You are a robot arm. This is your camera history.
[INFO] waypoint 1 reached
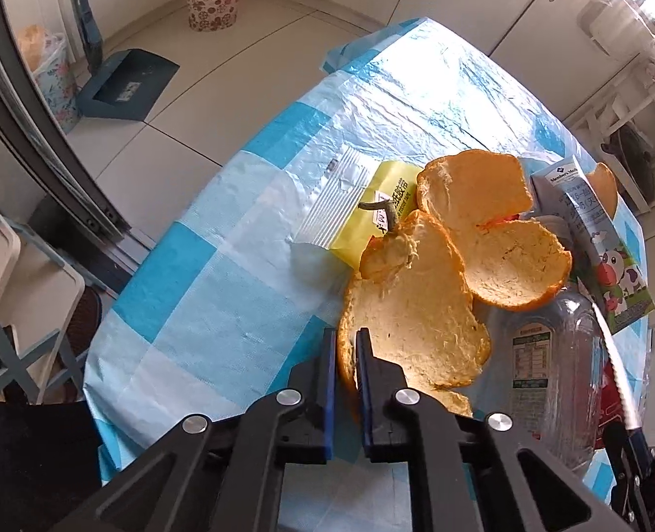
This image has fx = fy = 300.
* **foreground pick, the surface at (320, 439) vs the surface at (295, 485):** the surface at (320, 439)
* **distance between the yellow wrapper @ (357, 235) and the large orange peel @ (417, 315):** 49 mm
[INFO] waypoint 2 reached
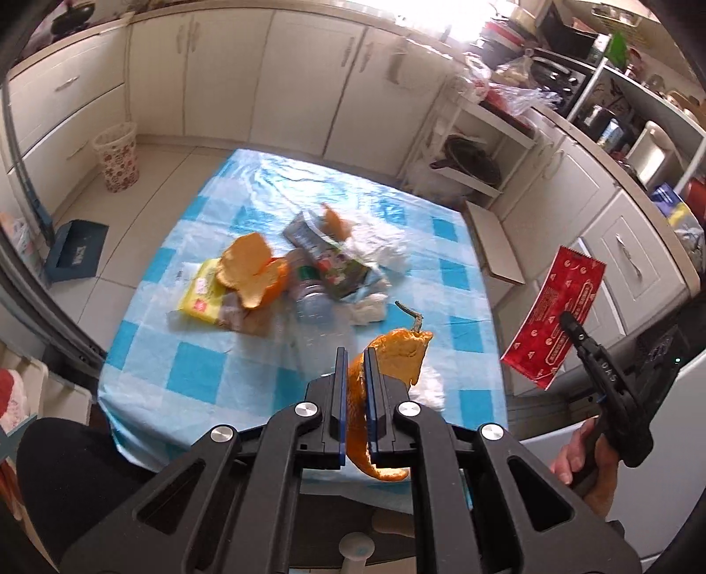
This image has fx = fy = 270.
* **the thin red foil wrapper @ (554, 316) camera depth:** 237 mm
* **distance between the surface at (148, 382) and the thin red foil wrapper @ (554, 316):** 431 mm
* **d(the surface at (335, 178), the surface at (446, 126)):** 633 mm
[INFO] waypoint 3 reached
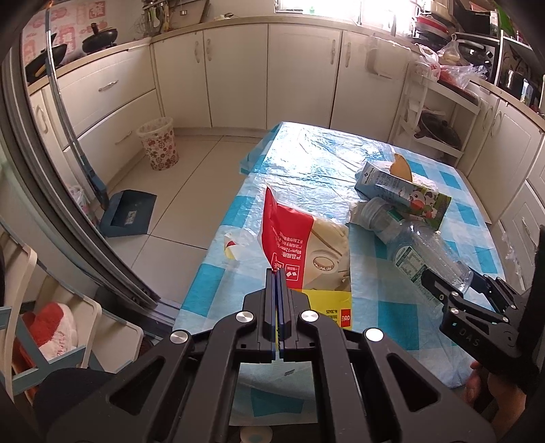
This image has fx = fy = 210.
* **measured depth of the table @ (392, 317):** 178 mm
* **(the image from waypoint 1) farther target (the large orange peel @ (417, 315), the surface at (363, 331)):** the large orange peel @ (417, 315)
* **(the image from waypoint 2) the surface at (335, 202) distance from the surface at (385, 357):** 354 mm
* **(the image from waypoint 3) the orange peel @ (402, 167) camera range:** 238 mm
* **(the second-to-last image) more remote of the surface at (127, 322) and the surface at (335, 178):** the surface at (335, 178)
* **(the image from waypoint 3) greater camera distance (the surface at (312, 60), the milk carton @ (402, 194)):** the surface at (312, 60)
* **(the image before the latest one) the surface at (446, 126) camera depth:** 824 mm
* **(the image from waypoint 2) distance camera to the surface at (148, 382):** 203 mm
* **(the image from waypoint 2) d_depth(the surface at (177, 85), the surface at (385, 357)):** 631 mm
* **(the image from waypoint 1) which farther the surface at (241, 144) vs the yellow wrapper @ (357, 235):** the surface at (241, 144)
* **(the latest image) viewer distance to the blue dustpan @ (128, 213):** 817 mm
